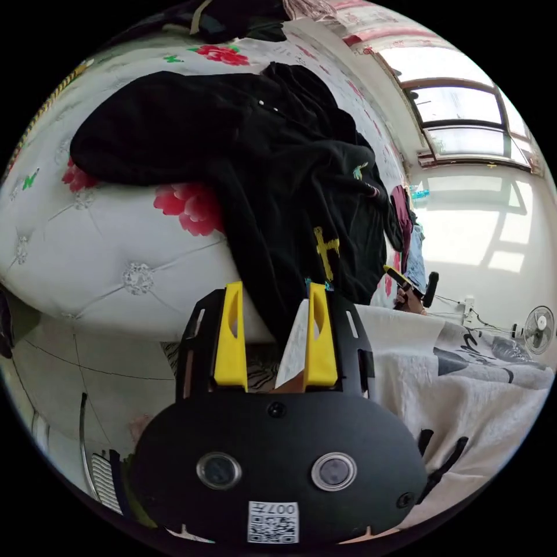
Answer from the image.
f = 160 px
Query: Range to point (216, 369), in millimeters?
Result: It's roughly 63 millimeters from the lens.
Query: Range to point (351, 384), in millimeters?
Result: It's roughly 58 millimeters from the lens.
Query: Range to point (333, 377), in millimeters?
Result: It's roughly 61 millimeters from the lens.
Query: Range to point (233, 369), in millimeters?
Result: It's roughly 63 millimeters from the lens.
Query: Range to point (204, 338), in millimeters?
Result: It's roughly 74 millimeters from the lens.
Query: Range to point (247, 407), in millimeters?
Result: It's roughly 46 millimeters from the lens.
